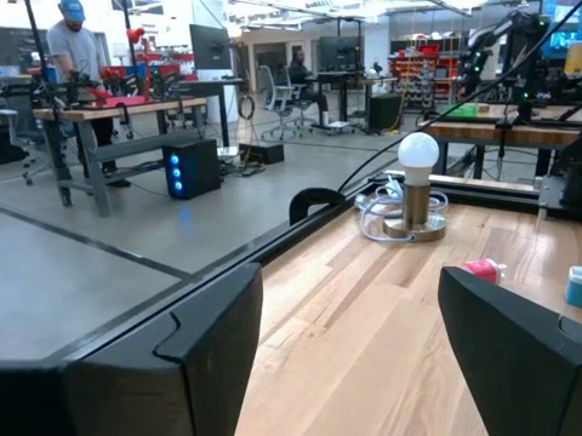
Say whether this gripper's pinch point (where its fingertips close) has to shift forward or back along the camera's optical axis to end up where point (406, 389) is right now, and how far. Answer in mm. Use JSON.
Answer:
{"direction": "forward", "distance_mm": 204}

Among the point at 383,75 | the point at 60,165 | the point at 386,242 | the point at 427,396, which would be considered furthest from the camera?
the point at 383,75

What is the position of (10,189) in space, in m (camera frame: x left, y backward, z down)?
(2.627, -3.826, -0.267)

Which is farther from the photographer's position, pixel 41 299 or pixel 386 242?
pixel 41 299

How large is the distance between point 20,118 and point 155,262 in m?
2.550

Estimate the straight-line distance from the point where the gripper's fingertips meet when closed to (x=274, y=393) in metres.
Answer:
0.247

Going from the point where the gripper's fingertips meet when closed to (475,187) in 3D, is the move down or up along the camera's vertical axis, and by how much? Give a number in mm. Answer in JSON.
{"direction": "up", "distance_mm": 81}

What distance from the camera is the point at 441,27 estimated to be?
166.85 inches

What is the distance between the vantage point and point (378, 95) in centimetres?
444.0

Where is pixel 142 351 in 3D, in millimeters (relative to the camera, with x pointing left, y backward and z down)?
(23, -62, 21)

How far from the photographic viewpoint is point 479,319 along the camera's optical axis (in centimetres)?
8.3

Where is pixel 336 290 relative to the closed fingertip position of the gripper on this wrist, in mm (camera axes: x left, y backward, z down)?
(-37, -354, 65)

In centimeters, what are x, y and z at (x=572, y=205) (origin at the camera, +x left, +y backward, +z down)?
(-46.2, -61.0, -2.1)

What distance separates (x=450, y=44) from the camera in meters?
4.191

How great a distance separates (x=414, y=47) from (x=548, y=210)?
4.310 m

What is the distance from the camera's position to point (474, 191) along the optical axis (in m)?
0.738

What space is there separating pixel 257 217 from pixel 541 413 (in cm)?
274.8

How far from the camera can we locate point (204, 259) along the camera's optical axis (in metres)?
2.234

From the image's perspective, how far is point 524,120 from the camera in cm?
126.6

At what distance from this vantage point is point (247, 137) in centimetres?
461.3

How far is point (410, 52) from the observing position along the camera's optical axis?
14.305 ft

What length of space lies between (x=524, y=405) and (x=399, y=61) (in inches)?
192.76

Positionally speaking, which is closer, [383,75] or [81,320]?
[81,320]

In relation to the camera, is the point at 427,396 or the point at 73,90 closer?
the point at 427,396

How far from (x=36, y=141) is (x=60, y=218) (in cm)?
116.6

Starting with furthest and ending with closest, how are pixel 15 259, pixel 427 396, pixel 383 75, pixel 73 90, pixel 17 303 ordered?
1. pixel 383 75
2. pixel 73 90
3. pixel 15 259
4. pixel 17 303
5. pixel 427 396

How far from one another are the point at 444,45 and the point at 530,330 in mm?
4888
